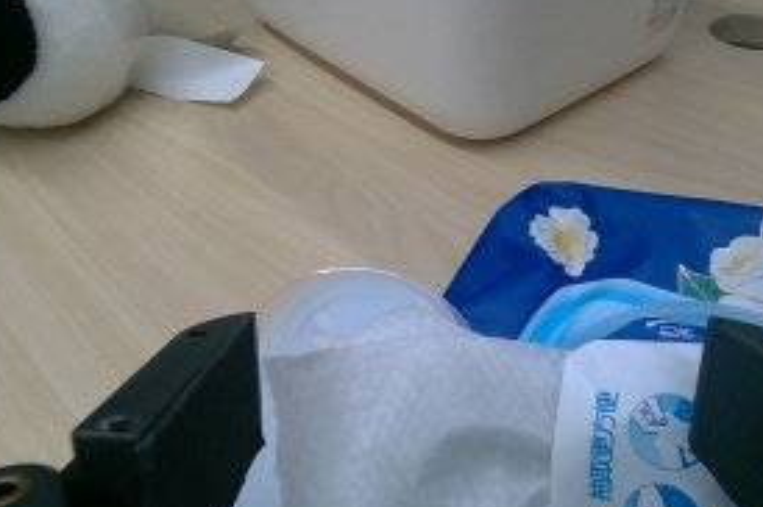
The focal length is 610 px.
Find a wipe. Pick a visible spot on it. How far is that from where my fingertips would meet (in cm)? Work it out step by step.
Where the fingertips would meet: pixel (465, 338), depth ≈ 11.2 cm
Wipe: pixel (416, 408), depth ≈ 12.4 cm
Forward = object depth - fingertip depth = 12.4 - 11.2 = 1.2 cm
Right of the fingertips ≈ -0.9 cm
Down from the fingertips ≈ 1.5 cm
Total distance = sqrt(forward^2 + right^2 + down^2) = sqrt(1.2^2 + (-0.9)^2 + 1.5^2) = 2.1 cm
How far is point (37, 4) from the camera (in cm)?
28.5
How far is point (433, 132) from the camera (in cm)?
31.0
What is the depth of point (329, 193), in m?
0.28
